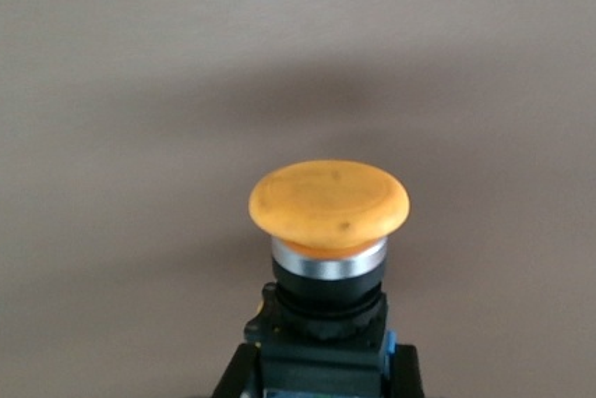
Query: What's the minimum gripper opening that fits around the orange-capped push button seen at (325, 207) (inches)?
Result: Roughly 1.6 inches
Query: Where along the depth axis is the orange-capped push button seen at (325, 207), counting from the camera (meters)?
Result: Roughly 0.132 meters
